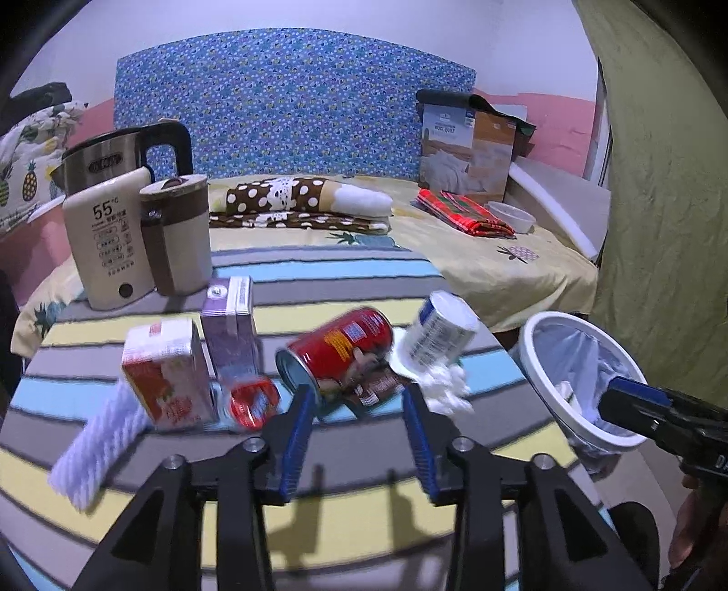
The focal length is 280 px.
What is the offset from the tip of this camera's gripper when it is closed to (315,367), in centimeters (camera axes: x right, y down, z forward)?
(-2.9, -0.4, 4.7)

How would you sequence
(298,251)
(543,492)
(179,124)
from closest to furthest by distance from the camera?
(543,492)
(179,124)
(298,251)

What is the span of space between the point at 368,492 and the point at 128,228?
14.03 inches

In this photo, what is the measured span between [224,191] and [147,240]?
20.88 inches

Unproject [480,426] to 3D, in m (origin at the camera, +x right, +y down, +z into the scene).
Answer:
(0.096, 0.086, 0.200)

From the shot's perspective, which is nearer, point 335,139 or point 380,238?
point 380,238

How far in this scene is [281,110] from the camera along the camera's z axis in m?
1.006

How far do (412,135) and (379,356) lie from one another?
1.488 meters

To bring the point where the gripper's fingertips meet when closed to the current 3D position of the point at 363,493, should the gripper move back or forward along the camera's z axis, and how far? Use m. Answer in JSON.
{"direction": "forward", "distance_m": 0.021}

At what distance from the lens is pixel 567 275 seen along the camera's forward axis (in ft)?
2.399

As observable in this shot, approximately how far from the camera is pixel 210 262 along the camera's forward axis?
31.7cm

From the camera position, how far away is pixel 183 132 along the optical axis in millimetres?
252

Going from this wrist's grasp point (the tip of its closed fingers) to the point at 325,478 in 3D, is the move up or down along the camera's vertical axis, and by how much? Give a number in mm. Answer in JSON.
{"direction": "down", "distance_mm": 67}

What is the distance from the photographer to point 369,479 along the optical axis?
0.525 feet

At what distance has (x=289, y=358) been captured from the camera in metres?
0.186

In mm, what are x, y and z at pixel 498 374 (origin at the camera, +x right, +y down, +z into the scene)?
(135, 55, 249)

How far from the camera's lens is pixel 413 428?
94mm

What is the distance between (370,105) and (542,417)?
1474mm

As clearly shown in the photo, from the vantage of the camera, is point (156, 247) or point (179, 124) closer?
point (156, 247)

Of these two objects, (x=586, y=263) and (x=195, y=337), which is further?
(x=586, y=263)

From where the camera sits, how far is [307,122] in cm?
108.6

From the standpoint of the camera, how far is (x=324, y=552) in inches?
4.60

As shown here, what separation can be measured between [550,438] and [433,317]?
6.12 inches

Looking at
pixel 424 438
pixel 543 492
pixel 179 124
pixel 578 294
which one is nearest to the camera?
pixel 543 492

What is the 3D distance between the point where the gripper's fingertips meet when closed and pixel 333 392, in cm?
6.2

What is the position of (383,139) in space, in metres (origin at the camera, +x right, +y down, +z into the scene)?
(0.118, -0.937, 1.243)

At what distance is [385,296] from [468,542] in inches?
12.06
